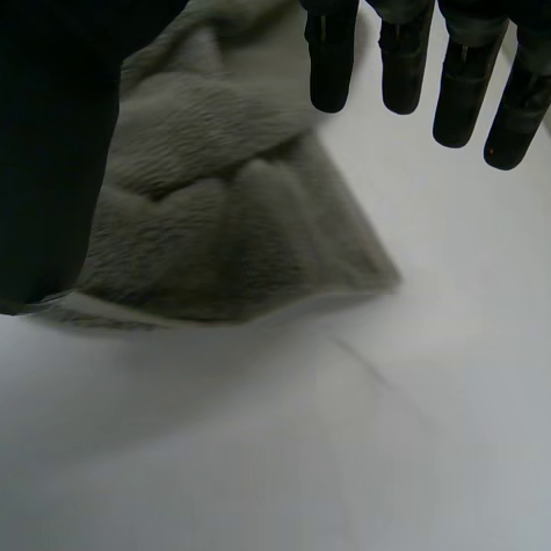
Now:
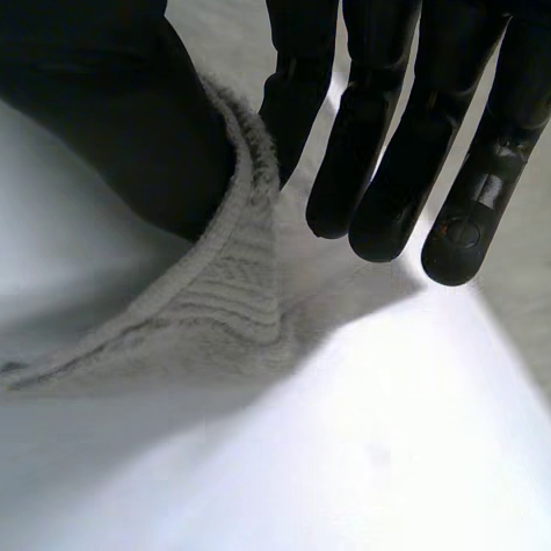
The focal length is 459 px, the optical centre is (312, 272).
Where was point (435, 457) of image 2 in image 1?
out of view
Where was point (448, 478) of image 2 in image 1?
out of view
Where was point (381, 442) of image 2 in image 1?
out of view
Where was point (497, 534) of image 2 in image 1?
out of view
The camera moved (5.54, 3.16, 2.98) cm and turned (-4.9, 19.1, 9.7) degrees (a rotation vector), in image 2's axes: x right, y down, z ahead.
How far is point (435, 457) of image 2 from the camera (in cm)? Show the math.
Same point in image 1: out of view, so can't triangulate
Depth ≈ 34.8 cm
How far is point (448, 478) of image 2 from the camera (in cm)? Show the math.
Same point in image 1: out of view, so can't triangulate
Depth ≈ 34.6 cm
